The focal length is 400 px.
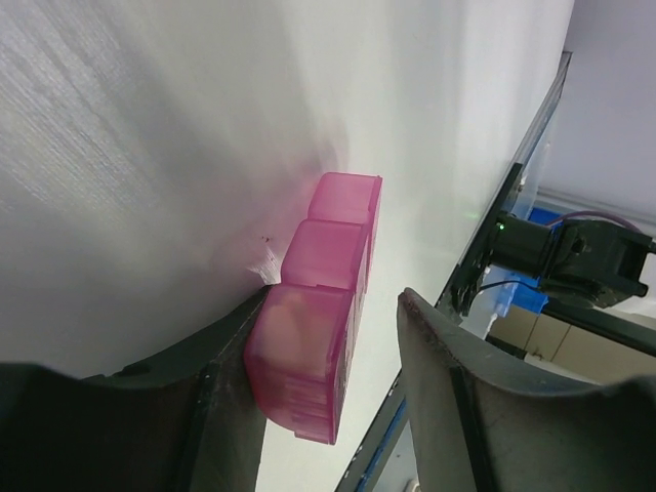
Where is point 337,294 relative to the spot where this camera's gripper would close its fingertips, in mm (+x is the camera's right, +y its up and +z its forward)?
(0, 6, -38)

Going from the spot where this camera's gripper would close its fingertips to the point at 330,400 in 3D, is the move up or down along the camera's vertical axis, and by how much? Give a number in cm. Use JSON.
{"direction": "down", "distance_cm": 2.0}

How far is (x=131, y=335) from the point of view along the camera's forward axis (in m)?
0.102

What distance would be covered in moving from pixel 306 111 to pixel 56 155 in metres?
0.076

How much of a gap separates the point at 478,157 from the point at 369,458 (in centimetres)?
29.4

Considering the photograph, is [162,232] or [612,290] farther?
[612,290]

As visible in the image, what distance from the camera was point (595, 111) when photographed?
621 millimetres

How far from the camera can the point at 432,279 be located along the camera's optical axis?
0.351m

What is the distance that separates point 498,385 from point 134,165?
8.4cm

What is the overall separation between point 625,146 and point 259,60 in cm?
73.7

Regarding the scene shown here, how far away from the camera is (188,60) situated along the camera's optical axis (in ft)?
0.292

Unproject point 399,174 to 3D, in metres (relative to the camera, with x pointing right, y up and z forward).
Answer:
(0.035, 0.038, 0.210)

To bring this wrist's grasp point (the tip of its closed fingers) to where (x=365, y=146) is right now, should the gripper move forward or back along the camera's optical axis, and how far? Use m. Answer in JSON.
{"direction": "forward", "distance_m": 0.020}

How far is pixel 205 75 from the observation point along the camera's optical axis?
94 mm

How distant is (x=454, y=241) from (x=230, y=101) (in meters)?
0.302

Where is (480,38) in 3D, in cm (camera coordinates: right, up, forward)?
(8.9, 12.7, 24.1)

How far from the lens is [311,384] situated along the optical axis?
99mm

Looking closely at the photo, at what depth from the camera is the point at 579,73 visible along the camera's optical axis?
1.923 ft

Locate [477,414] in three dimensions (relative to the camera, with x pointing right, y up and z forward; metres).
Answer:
(0.022, -0.026, 0.062)

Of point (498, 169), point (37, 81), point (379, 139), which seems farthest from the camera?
point (498, 169)

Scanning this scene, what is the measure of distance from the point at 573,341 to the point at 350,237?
16.642 ft

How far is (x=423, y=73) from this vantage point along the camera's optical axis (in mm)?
192

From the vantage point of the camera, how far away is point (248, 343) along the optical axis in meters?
0.103

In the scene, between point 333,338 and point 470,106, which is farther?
point 470,106

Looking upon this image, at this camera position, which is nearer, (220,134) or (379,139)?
(220,134)

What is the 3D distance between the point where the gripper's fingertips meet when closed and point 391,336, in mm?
166

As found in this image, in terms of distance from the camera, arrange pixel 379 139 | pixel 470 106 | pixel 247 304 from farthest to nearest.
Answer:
1. pixel 470 106
2. pixel 379 139
3. pixel 247 304
